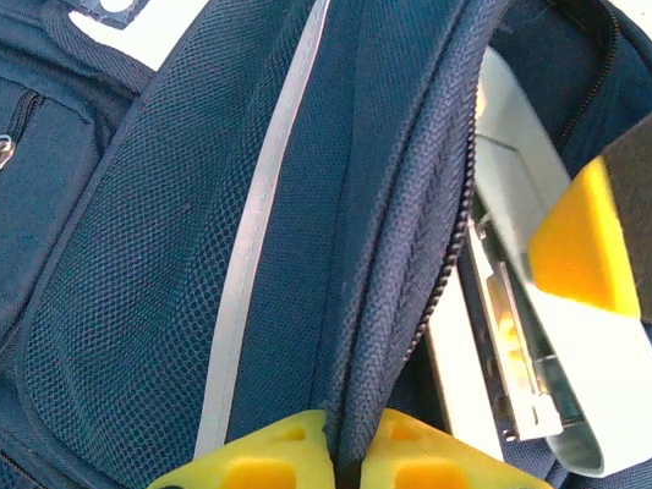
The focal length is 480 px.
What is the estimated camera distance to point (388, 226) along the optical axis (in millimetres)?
79

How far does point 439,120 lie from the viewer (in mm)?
80

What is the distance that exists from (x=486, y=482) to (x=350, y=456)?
2.0 centimetres

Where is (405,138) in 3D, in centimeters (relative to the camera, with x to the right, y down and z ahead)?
(1.3, -1.8, 8.1)

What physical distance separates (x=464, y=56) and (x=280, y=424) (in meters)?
0.070

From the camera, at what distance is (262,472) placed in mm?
71

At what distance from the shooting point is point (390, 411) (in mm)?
86

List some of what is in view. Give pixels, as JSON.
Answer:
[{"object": "backpack", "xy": [133, 275]}]

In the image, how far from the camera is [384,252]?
78 mm

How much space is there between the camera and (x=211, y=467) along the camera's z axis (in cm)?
6.8

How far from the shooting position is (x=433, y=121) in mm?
80

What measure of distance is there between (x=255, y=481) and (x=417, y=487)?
2.4 centimetres

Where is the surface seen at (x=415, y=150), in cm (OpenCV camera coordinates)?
(1.5, -1.5, 8.0)

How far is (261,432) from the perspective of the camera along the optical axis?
80 mm
